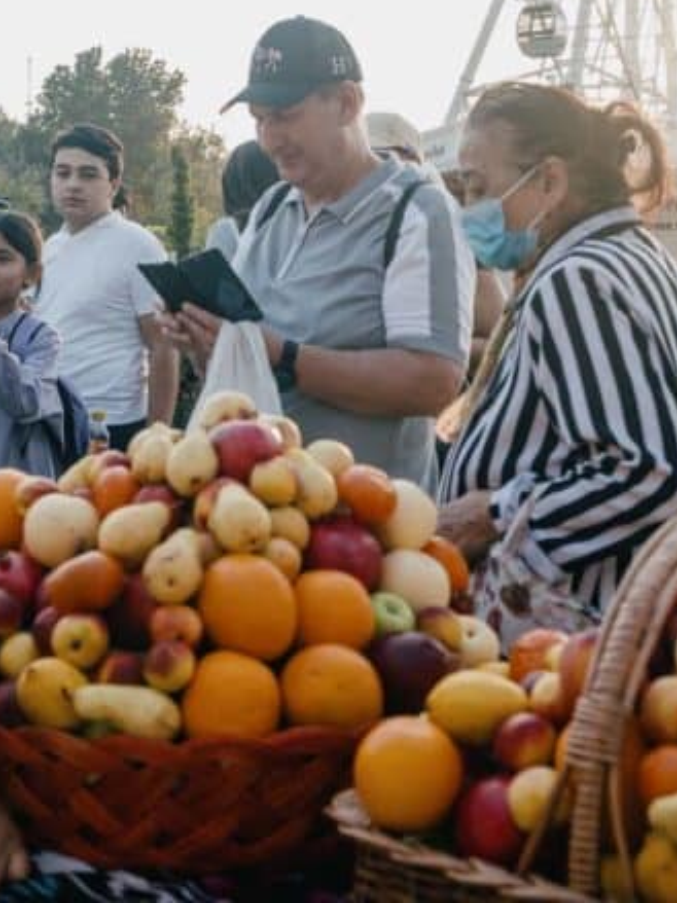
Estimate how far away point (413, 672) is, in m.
1.680
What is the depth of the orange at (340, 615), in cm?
169.0
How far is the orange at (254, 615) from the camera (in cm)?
165.1
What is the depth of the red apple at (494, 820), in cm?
143.7
